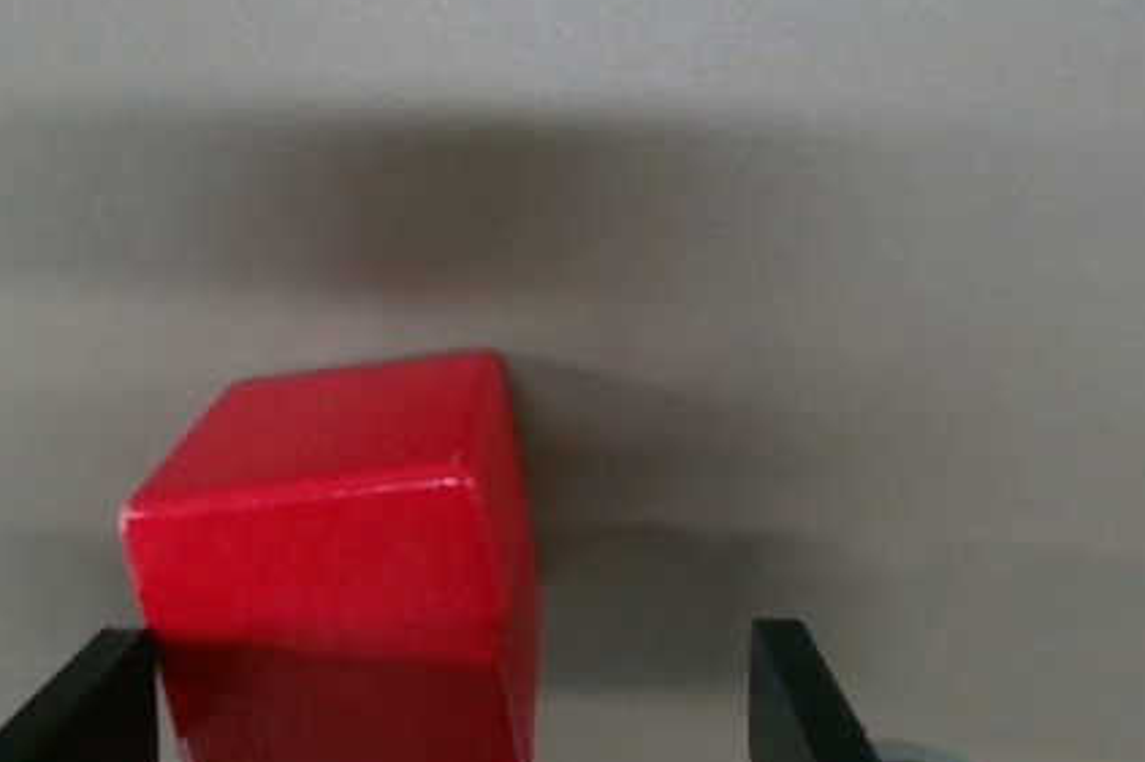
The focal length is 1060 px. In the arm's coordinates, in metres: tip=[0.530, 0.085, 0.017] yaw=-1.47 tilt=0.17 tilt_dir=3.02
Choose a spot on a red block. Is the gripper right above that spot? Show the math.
Red block: pixel (337, 578)
Going straight down, the gripper lands at: (455, 647)
Error right in the image: about -0.014 m
Error up in the image: about 0.023 m
Image right, in the arm's axes = (cos(yaw), sin(yaw)) = (cos(-1.47), sin(-1.47)) = (0.101, -0.995)
Image up, in the arm's axes = (-sin(yaw), cos(yaw)) = (0.995, 0.101)
Move = error right * image right + error up * image up = -0.014 * (0.101, -0.995) + 0.023 * (0.995, 0.101) = (0.021, 0.016) m
New position = tip + move = (0.530, 0.085) + (0.021, 0.016) = (0.551, 0.101) m
Length of the move = sqrt(0.021^2 + 0.016^2) = 0.026 m
Lined up (within 0.02 m)? 0.026 >= 0.02, so no
